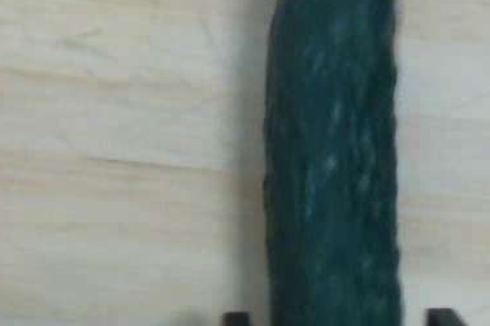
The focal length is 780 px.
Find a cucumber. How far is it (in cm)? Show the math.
Position in the image: (333, 187)
Opposite edges: (266, 216), (395, 210)
Span in the image = √((395 − 266)² + (216 − 210)²) = 129 px
Physical span ≈ 3.3 cm
Depth = focal length × physical span ÷ span in the image = 780 × 3.3 ÷ 129 = 20.0 cm
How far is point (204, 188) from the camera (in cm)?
23.0
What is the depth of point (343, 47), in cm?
20.0
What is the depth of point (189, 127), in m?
0.23
